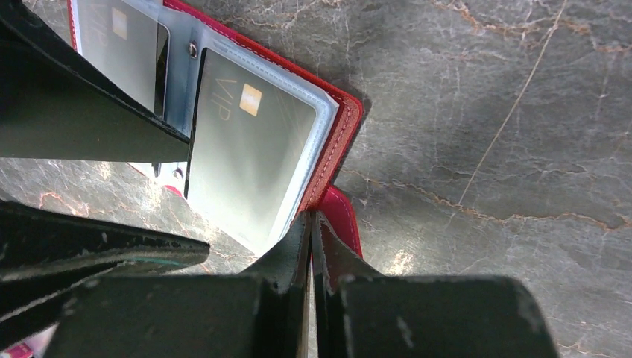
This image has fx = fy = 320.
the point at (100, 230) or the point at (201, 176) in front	The point at (100, 230).
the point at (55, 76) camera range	10 cm.
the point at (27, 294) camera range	9 cm.
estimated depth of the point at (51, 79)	10 cm.
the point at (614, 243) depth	10 cm.
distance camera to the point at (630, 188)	9 cm.
